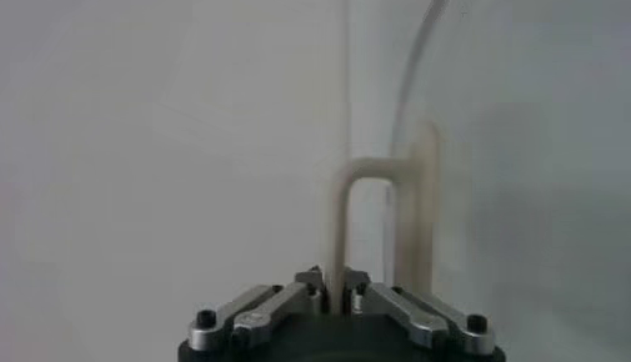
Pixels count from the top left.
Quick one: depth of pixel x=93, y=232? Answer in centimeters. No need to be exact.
55 centimeters.
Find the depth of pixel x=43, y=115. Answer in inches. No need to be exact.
21 inches.
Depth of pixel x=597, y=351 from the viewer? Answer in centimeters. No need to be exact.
17 centimeters.
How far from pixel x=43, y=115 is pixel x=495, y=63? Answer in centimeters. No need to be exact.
55 centimeters.
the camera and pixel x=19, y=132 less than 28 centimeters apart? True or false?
False.
